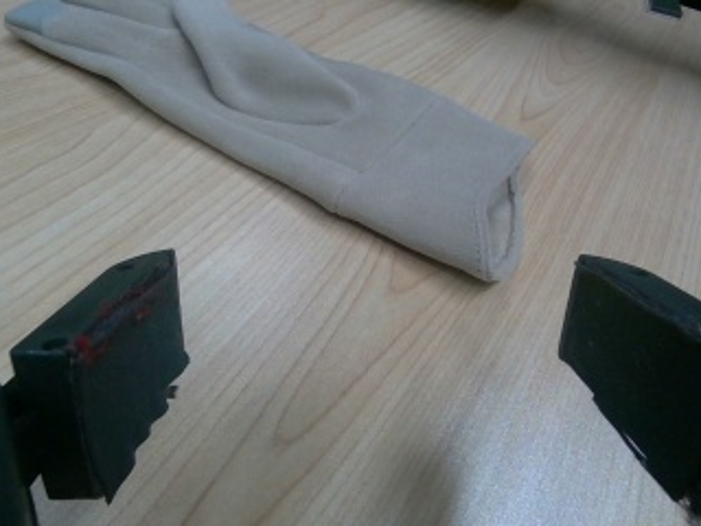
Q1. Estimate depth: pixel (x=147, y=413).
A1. 7.7 centimetres.

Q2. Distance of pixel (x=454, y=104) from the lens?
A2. 21.1 centimetres.

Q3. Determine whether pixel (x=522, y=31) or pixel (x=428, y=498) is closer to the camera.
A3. Pixel (x=428, y=498).

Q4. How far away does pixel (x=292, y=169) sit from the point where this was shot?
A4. 17.5 centimetres.

